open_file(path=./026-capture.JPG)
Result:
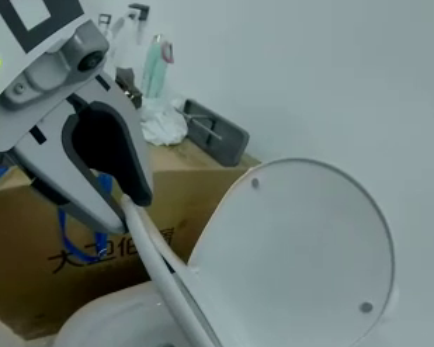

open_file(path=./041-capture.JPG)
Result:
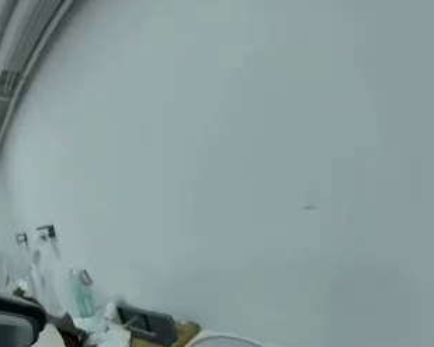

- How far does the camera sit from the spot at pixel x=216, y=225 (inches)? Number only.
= 25
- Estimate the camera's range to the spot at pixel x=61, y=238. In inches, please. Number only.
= 50
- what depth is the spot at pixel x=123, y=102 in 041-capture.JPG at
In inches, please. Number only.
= 35
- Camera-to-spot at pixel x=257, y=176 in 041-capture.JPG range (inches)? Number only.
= 23
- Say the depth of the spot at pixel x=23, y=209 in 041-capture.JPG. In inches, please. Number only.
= 74
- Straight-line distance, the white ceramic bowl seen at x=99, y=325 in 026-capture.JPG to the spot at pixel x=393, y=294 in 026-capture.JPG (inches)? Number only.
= 24
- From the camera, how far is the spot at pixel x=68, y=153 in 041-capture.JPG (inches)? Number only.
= 47
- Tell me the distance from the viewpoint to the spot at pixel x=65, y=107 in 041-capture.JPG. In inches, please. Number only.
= 48
